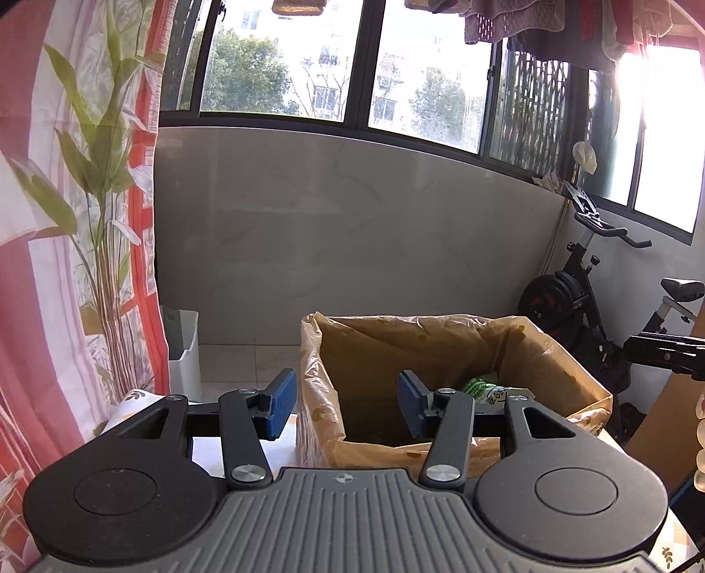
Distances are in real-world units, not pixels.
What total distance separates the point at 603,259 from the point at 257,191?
5.985 ft

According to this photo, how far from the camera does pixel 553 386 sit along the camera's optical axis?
13.08 inches

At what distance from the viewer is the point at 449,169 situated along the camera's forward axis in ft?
4.686

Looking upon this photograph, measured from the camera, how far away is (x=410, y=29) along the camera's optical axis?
121.0 centimetres

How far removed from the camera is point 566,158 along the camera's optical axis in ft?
5.524

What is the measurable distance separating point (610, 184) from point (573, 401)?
1990 mm

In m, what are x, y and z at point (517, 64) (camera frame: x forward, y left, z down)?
(1.431, -1.053, -1.434)

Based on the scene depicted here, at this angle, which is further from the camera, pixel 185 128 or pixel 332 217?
pixel 332 217

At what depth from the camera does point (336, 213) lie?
1.389 m

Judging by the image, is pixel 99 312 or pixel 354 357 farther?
pixel 99 312

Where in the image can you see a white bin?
[184, 344]

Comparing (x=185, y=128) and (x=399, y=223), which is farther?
(x=399, y=223)

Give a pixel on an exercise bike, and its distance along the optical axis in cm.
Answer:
(587, 300), 132.5 cm

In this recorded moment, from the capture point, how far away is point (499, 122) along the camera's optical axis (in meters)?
1.547

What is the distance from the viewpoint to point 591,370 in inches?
47.53

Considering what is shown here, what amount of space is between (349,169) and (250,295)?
2.314 ft

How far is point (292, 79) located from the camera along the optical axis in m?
1.222

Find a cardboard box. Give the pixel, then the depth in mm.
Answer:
[397, 351], 383 mm

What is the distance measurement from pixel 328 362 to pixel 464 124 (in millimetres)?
1649

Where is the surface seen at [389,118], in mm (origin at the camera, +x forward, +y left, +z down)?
(1405, -210, -863)
